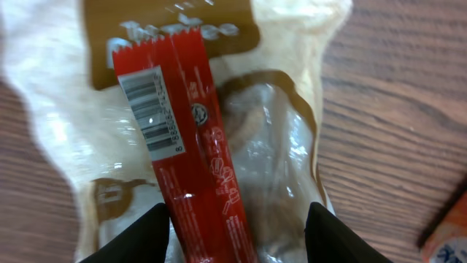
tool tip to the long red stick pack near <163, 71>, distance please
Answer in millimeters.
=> 61
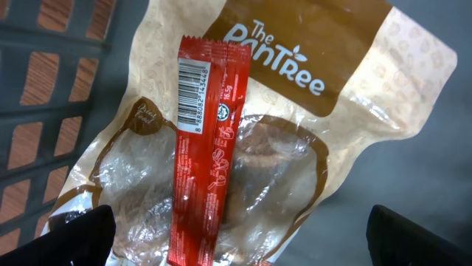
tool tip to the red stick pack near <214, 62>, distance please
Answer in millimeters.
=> 66
